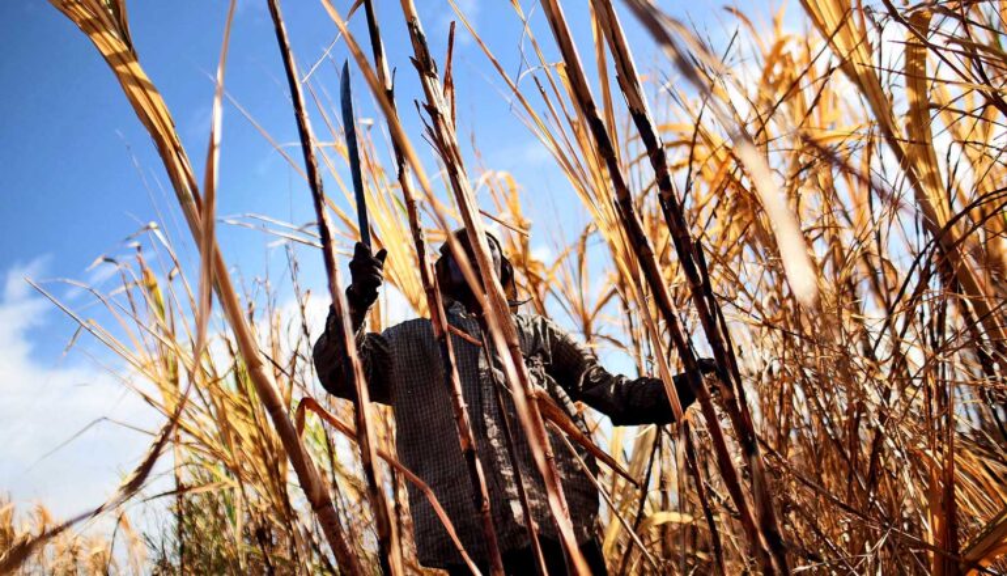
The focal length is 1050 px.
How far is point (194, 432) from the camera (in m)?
3.78
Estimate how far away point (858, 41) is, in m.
2.38
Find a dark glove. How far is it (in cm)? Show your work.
Pixel: (364, 282)
Opposite edges: (355, 331), (369, 249)
Size in pixels = sqrt((369 - 355)**2 + (331 - 249)**2) = 83 px
Physical size ~ 20.6 cm
Distance = focal length * physical size / size in pixels = 1050 * 20.6 / 83 = 260.6 cm
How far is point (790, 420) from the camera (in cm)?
315.6
